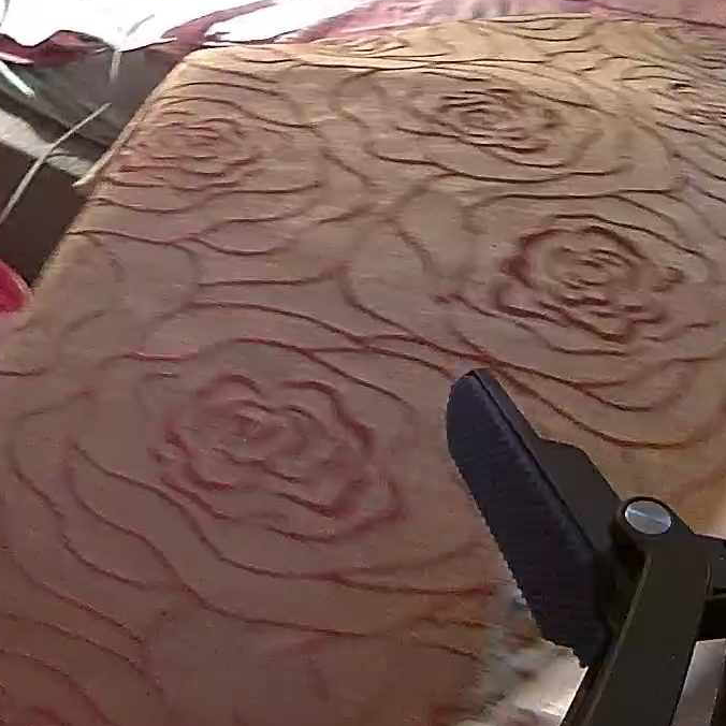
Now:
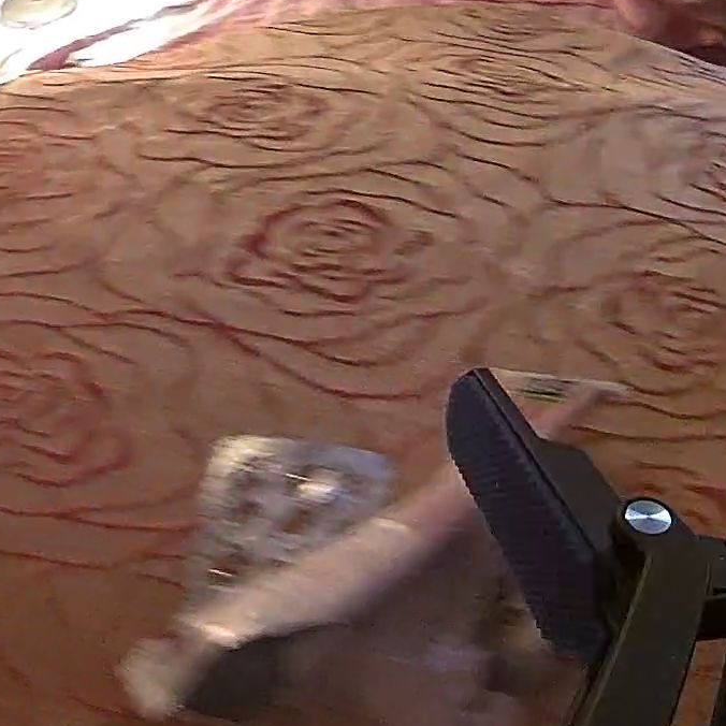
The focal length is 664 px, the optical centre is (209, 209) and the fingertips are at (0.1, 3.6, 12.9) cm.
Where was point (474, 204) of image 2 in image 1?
[715, 244]
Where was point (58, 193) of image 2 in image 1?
[282, 189]
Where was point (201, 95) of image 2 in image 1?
[426, 92]
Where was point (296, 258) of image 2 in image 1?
[562, 289]
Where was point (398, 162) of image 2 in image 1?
[642, 191]
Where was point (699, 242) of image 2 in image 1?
out of view
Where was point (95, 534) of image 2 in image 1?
[365, 598]
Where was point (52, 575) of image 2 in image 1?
[315, 645]
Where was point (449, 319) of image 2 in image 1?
[706, 365]
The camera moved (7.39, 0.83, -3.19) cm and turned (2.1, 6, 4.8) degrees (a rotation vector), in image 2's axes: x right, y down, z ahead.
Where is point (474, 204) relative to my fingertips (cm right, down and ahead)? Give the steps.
Match in image 1: (715, 244)
Lens distortion: too large to triangulate
Depth by eye ≈ 26.8 cm
Right of the camera ≈ 11.3 cm
Down from the camera ≈ -0.2 cm
From the fingertips = (right, down, depth) − fingertips = (11.3, -0.2, 26.8) − (0.1, 3.6, 12.9) = (11.2, -3.8, 13.9) cm
Between the fingers? no
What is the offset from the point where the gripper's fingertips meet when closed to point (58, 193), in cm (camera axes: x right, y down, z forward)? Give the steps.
Match in image 1: (282, 189)
Lens distortion: small
Corrected for the turn = (282, 189) rotated by (-2.1, -6, -4.8) degrees = (211, 210)
Parallax in x = 211 − 58 = 153 px
Pixels from centre = 211 − 209 = 2 px
Depth = (focal length × move right − pixels from centre × move ahead) ÷ parallax = (664 × 7.39 − 2 × (-3.19)) ÷ 153 = (4906.96 − (-6.38)) ÷ 153 = 4913.34 ÷ 153 = 32.1 cm
Right of the camera = (x − centre x) × depth ÷ focal length = (58 − 209) × 32.1 ÷ 664 = -7.3 cm
Down from the camera = (y − centre y) × depth ÷ focal length = (193 − 209) × 32.1 ÷ 664 = -0.8 cm
From the fingertips = (right, down, depth) − fingertips = (-7.3, -0.8, 32.1) − (0.1, 3.6, 12.9) = (-7.4, -4.4, 19.2) cm
Between the fingers? no
